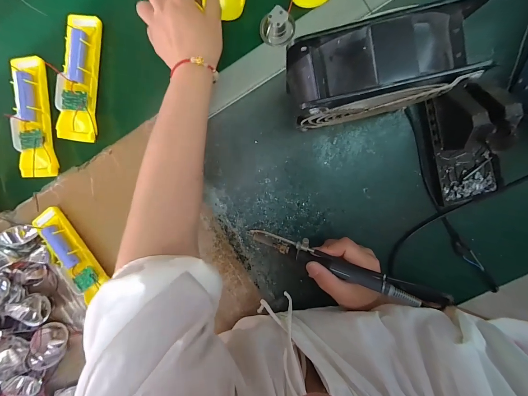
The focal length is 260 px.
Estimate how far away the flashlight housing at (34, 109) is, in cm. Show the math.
Edge pixels: (22, 57), (39, 178)
Physical size ~ 17.4 cm
Apparent size = sqrt((39 - 22)**2 + (178 - 57)**2) = 122 px
Depth = focal length * physical size / apparent size = 260 * 17.4 / 122 = 37.1 cm
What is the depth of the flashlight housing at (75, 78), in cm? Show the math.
Edge pixels: (81, 14), (75, 141)
Physical size ~ 17.5 cm
Apparent size = sqrt((81 - 75)**2 + (141 - 14)**2) = 127 px
Depth = focal length * physical size / apparent size = 260 * 17.5 / 127 = 35.8 cm
